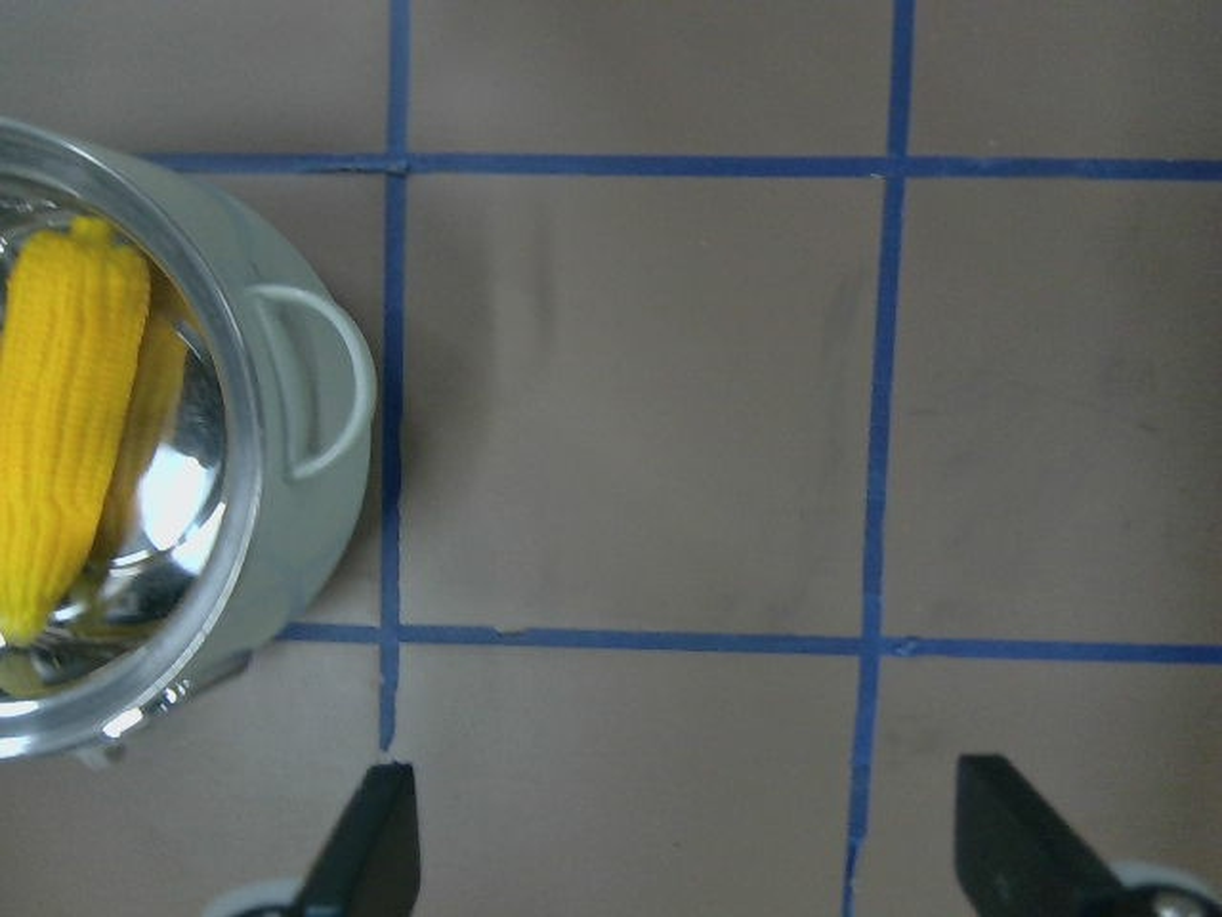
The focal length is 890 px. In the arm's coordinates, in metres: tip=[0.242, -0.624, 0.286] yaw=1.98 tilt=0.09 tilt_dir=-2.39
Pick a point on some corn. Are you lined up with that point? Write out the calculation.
Corn: at (79, 287)
Where the gripper would land: (662, 565)
Error right in the image ≈ -0.229 m
Error up in the image ≈ 0.130 m
Image right, in the arm's axes = (cos(yaw), sin(yaw)) = (cos(1.98), sin(1.98)) = (-0.398, 0.917)
Image up, in the arm's axes = (-sin(yaw), cos(yaw)) = (-0.917, -0.398)
Move = error right × image right + error up × image up = -0.229 × (-0.398, 0.917) + 0.130 × (-0.917, -0.398) = (-0.028, -0.262) m
New position = tip + move = (0.242, -0.624) + (-0.028, -0.262) = (0.214, -0.886) m
Length of the move = √((-0.028)² + (-0.262)²) = 0.263 m
Lined up (within 0.02 m)? 0.263 ≥ 0.02, so no
